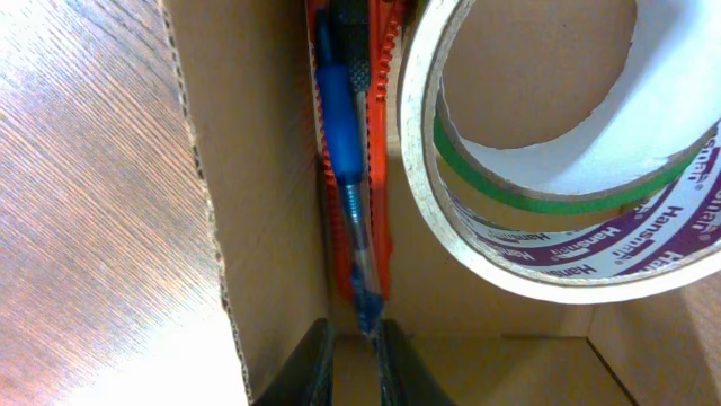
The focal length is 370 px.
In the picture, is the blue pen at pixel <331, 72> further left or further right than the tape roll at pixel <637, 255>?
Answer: Left
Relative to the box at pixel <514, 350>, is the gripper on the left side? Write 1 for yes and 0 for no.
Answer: 1
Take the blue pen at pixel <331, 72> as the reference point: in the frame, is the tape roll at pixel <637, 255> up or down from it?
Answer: Down
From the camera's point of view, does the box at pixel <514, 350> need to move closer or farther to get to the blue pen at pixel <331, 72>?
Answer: Closer
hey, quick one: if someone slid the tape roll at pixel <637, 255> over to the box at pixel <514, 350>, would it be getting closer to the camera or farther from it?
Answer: Farther
